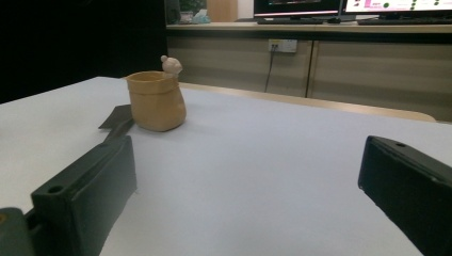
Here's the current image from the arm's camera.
[INFO] the tan pot z-depth: 34 centimetres.
[INFO] the tan pot width (real): 7 centimetres.
